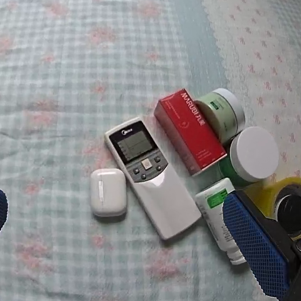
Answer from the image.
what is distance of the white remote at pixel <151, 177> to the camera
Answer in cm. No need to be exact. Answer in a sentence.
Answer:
The white remote at pixel <151, 177> sits 31 cm from the camera.
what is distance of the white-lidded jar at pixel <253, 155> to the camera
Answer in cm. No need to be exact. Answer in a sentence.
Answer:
The white-lidded jar at pixel <253, 155> sits 28 cm from the camera.
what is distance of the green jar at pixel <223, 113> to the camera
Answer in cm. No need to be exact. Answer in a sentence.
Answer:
The green jar at pixel <223, 113> sits 30 cm from the camera.
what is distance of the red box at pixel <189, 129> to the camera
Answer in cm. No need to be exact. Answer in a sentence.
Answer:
The red box at pixel <189, 129> sits 31 cm from the camera.
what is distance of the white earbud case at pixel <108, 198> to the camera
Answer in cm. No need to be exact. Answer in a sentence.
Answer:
The white earbud case at pixel <108, 198> sits 30 cm from the camera.
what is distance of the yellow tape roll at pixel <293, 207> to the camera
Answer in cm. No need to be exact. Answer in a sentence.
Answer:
The yellow tape roll at pixel <293, 207> sits 26 cm from the camera.
